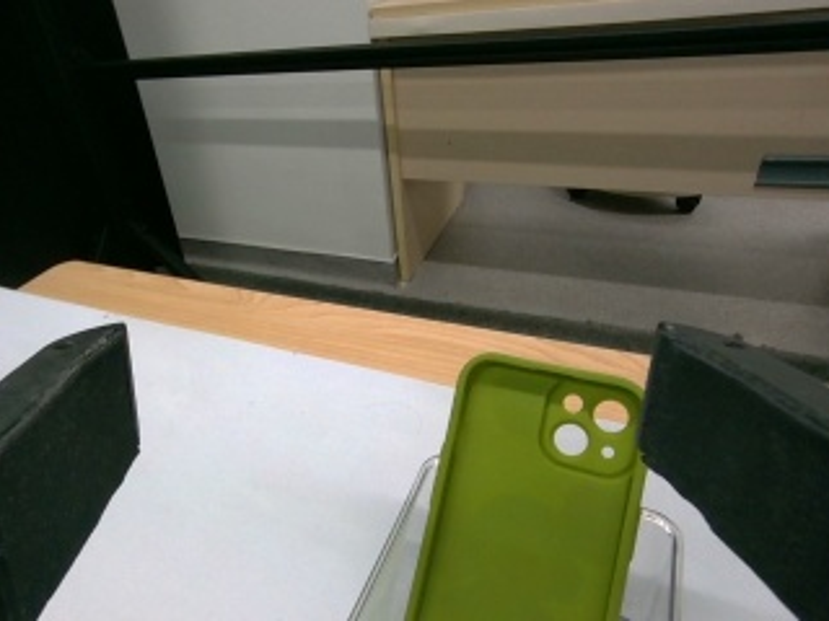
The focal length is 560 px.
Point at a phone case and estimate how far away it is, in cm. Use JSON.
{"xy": [540, 485], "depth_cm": 22.5}
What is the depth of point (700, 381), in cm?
7.7
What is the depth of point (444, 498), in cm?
23.6
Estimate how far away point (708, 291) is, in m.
1.46
